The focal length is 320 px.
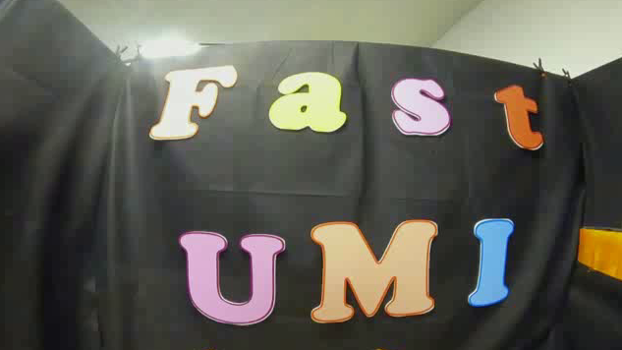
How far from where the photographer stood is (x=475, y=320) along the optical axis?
748mm

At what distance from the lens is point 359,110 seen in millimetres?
964

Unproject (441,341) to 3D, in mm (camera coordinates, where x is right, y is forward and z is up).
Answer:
(393, 737, -535)

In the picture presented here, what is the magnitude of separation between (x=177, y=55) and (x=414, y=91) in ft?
2.971

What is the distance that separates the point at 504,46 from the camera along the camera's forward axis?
63.41 inches

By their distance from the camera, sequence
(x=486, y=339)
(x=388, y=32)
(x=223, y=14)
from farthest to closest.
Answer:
(x=388, y=32)
(x=223, y=14)
(x=486, y=339)

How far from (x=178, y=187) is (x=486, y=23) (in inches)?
94.21

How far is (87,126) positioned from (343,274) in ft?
3.214

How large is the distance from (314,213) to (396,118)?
0.426m

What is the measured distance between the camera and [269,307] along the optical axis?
0.769 metres

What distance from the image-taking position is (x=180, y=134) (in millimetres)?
960

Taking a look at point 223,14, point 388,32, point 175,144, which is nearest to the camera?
point 175,144

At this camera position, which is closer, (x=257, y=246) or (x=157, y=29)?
(x=257, y=246)

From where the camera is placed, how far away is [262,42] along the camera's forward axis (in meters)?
1.111

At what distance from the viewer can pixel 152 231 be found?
0.852 meters

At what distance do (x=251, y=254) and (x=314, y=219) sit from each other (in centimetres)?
20.5

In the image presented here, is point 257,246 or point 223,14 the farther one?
point 223,14

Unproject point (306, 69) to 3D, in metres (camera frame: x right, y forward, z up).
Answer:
(-0.013, 1.043, 0.421)

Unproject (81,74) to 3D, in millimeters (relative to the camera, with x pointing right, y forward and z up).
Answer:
(-796, 841, 439)

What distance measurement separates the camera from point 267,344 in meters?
0.738

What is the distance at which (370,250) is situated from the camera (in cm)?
79.7

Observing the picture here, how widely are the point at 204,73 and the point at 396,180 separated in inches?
30.92

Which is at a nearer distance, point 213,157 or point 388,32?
point 213,157
